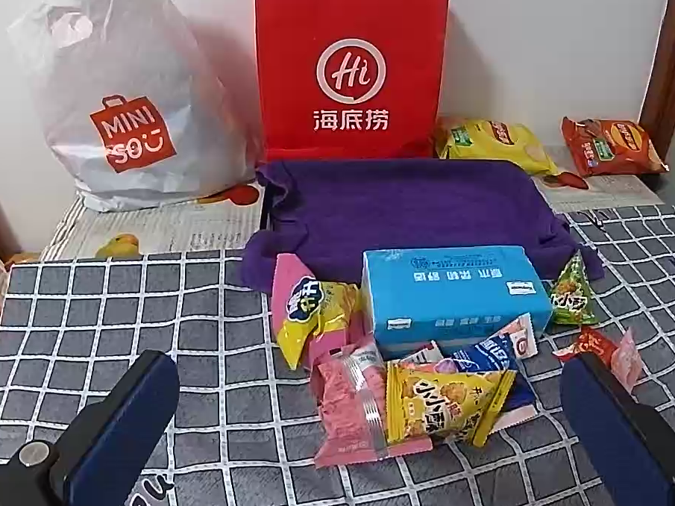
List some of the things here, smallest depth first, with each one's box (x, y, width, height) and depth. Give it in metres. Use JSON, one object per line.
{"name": "yellow snack bag", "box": [386, 361, 130, 85], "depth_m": 0.279}
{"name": "pink snack bag", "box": [314, 340, 119, 127], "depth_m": 0.299}
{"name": "pink snack bag", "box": [610, 328, 33, 64], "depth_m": 0.328}
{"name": "blue snack bag", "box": [447, 334, 89, 77], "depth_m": 0.330}
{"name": "yellow snack bag", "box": [275, 276, 84, 93], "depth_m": 0.346}
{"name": "blue tissue box", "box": [362, 246, 190, 112], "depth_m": 0.366}
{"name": "red snack bag", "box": [556, 325, 62, 43], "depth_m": 0.375}
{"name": "pink snack bag", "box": [270, 253, 95, 149], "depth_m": 0.378}
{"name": "green snack bag", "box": [550, 252, 48, 73], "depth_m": 0.405}
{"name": "purple towel", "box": [242, 159, 335, 134], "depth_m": 0.550}
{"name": "yellow snack bag", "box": [436, 118, 126, 57], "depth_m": 0.638}
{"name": "red snack bag", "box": [562, 117, 106, 60], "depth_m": 0.679}

